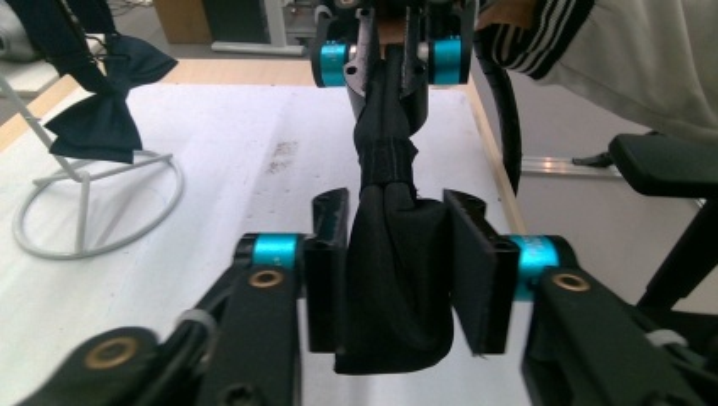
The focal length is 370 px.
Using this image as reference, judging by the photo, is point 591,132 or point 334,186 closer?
point 334,186

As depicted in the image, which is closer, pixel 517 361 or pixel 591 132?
pixel 517 361

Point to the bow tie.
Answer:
(393, 271)

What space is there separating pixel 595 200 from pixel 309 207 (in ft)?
3.54

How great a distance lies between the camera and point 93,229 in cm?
30.6

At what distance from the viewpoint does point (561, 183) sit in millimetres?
1145

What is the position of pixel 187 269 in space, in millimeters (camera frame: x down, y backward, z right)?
(52, -279, -130)

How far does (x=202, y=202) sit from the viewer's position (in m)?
0.33

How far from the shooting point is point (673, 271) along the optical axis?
453mm

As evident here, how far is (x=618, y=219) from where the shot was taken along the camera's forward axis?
1.05m

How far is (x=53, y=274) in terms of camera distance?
0.28m

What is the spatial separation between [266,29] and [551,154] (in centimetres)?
148.0

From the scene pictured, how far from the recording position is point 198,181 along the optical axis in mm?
347

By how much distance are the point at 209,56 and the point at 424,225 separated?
2092mm

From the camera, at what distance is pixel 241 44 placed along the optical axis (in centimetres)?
193.5

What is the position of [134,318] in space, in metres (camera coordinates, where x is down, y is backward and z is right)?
(0.081, -0.251, -0.154)

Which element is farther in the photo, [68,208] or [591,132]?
[591,132]

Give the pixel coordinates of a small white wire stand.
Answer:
(93, 229)

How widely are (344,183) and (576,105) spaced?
1.46m
